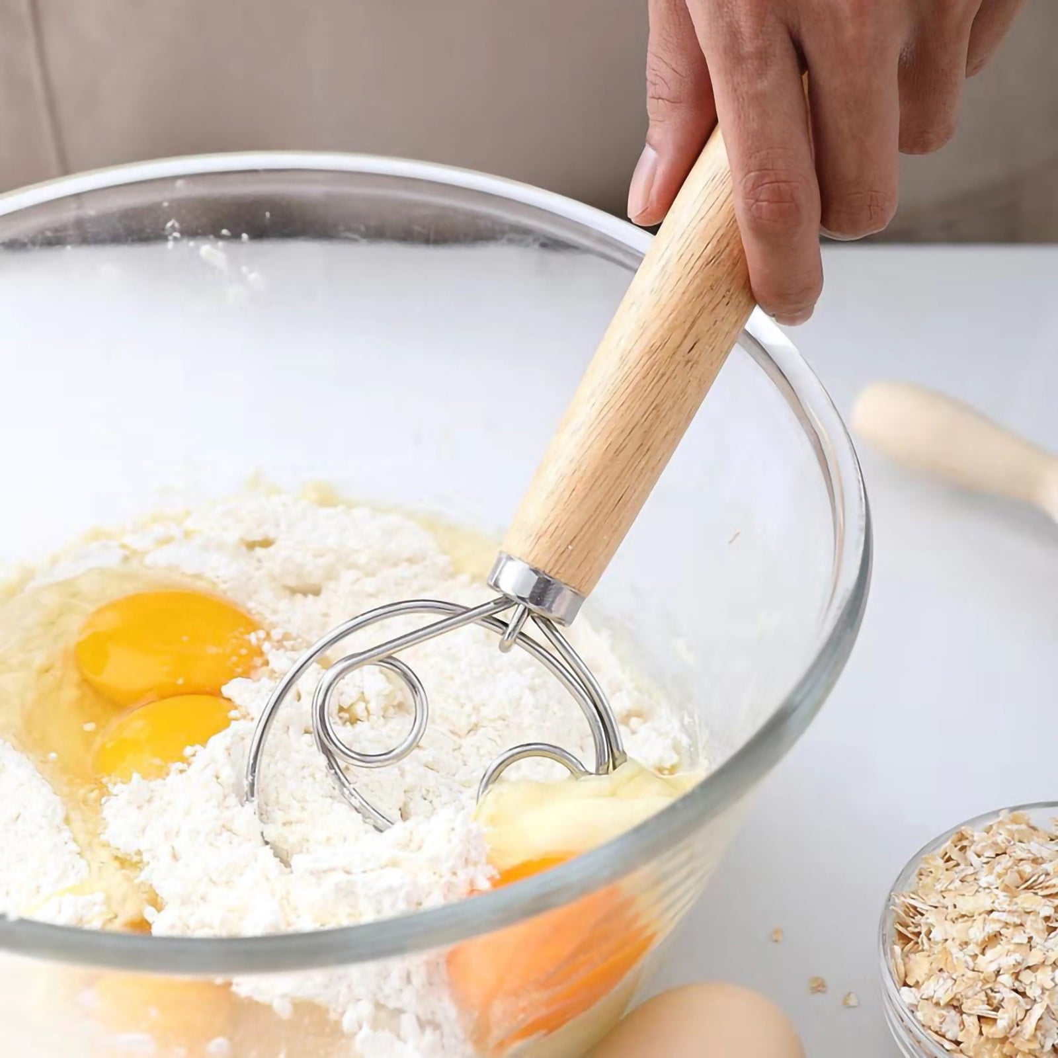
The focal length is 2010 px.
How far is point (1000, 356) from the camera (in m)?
0.707
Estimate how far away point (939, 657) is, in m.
0.585
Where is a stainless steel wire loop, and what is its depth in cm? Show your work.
Location: (419, 697)
Edges: (257, 719), (594, 678)
Size in the image = sqrt((594 - 257)^2 + (719 - 678)^2) = 339 px
Physical size: about 8.2 cm
Depth = focal length * physical size / size in the image = 2010 * 8.2 / 339 = 48.6 cm
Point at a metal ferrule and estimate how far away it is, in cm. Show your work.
Location: (534, 590)
Edges: (493, 566), (576, 613)
Size in the image = sqrt((576 - 493)^2 + (613 - 566)^2) = 95 px
Physical size: about 2.1 cm
Depth = focal length * physical size / size in the image = 2010 * 2.1 / 95 = 44.4 cm
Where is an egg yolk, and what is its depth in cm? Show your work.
Location: (165, 645)
Edges: (74, 654), (256, 631)
Size in the image = sqrt((256 - 74)^2 + (654 - 631)^2) = 183 px
Physical size: about 5.0 cm
Depth = focal length * physical size / size in the image = 2010 * 5.0 / 183 = 54.9 cm
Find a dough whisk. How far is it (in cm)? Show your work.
Location: (569, 491)
Edges: (362, 814), (722, 142)
Size in the image = sqrt((722 - 362)^2 + (814 - 142)^2) = 762 px
Physical size: about 16.8 cm
Depth = focal length * physical size / size in the image = 2010 * 16.8 / 762 = 44.3 cm
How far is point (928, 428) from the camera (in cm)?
62.6
